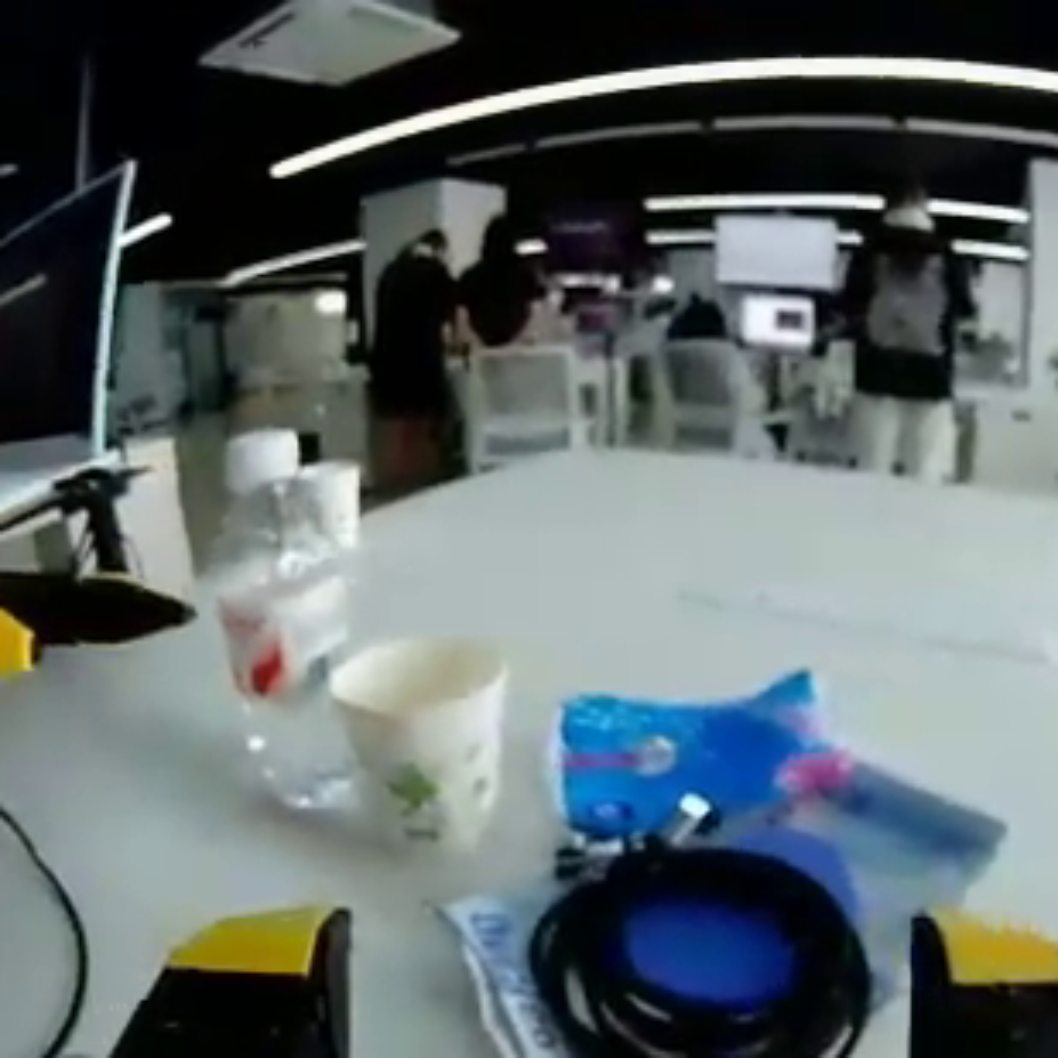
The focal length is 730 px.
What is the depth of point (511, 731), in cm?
39.5
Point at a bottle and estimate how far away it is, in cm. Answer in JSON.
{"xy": [282, 573], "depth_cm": 28.5}
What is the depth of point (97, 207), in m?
0.417
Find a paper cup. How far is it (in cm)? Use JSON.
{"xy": [402, 683], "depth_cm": 31.6}
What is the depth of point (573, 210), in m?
3.242
